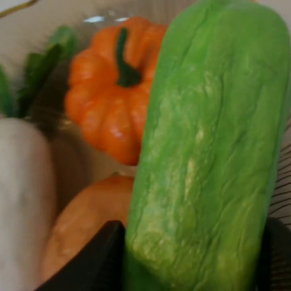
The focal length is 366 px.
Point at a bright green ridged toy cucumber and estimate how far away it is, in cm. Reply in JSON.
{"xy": [211, 142], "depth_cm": 9.4}
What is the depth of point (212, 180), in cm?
9.4
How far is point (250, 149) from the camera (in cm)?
9.6
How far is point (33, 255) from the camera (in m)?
0.19
